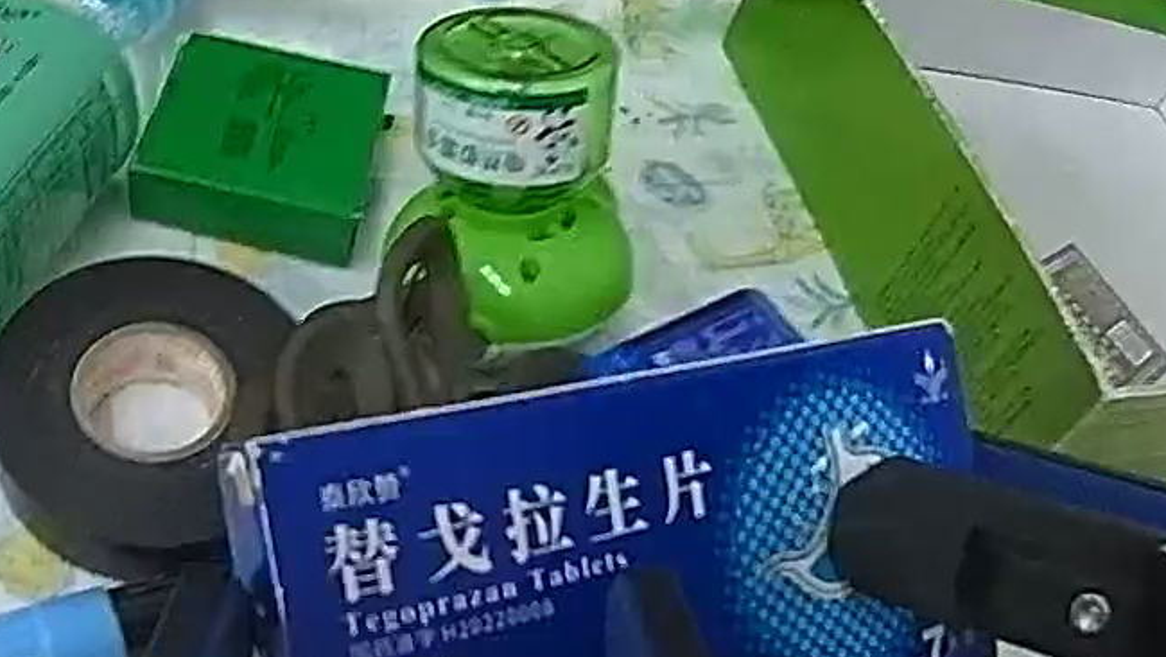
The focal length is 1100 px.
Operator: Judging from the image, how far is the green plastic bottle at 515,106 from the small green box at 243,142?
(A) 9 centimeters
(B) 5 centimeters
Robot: (A) 9 centimeters
